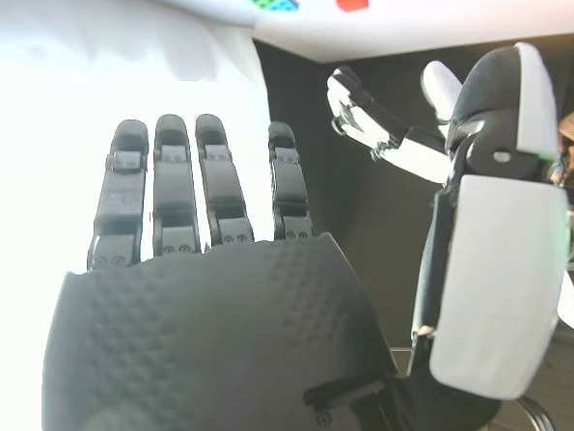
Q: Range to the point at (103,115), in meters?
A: I'd say 0.409 m.
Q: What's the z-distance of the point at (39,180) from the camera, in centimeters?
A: 37.0 cm or so.
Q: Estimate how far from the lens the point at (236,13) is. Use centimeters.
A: I'd estimate 54.1 cm.
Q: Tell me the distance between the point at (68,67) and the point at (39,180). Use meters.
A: It's about 0.147 m.
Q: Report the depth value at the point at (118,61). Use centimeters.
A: Approximately 42.4 cm.
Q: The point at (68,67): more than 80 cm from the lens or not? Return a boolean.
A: False
